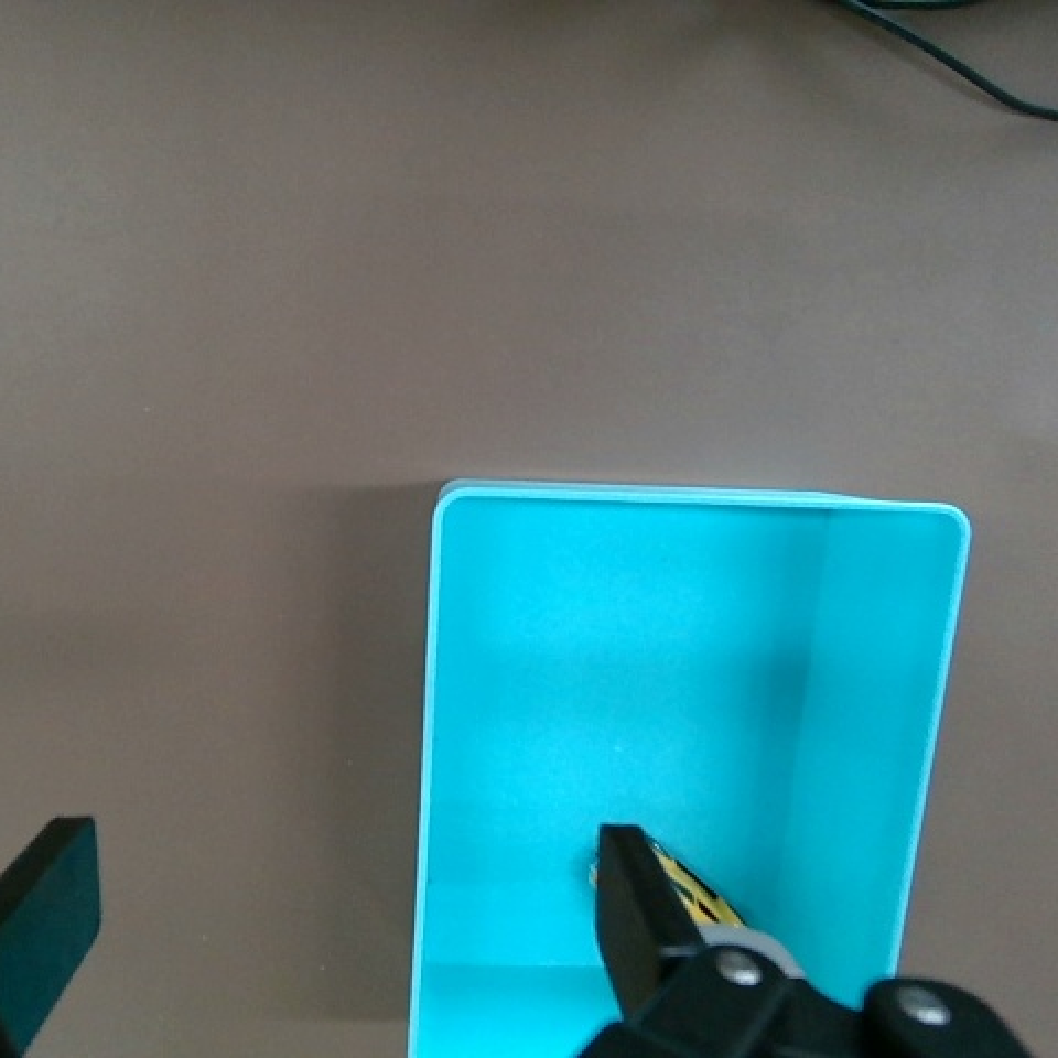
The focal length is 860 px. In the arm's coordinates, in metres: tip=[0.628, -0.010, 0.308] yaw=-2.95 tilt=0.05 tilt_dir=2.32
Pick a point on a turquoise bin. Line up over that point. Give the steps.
Turquoise bin: pixel (706, 666)
Spot straight below the gripper: (369, 551)
Offset right in the picture: about 0.190 m
Offset up in the picture: about -0.071 m
Picture right, in the arm's axes = (cos(yaw), sin(yaw)) = (cos(-2.95), sin(-2.95)) = (-0.982, -0.190)
Picture up, in the arm's axes = (-sin(yaw), cos(yaw)) = (0.190, -0.982)
Move = offset right * picture right + offset up * picture up = 0.190 * (-0.982, -0.190) + (-0.071) * (0.190, -0.982) = (-0.200, 0.034) m
Goal = tip + move = (0.628, -0.010) + (-0.200, 0.034) = (0.428, 0.024) m
Distance to move = sqrt((-0.200)^2 + 0.034^2) = 0.203 m
Lined up before the move (within 0.02 m)? 0.203 >= 0.02, so no
